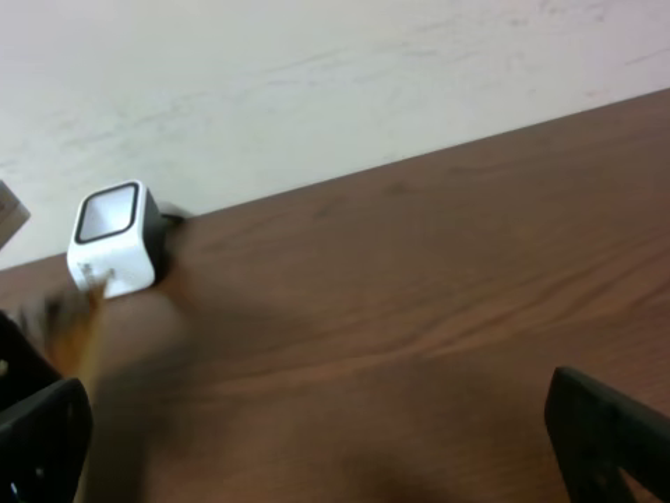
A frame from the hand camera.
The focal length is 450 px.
[INFO] point (x=415, y=446) depth value: 26.0 centimeters
[INFO] point (x=278, y=91) depth value: 54.5 centimeters
[INFO] point (x=387, y=196) depth value: 52.8 centimeters
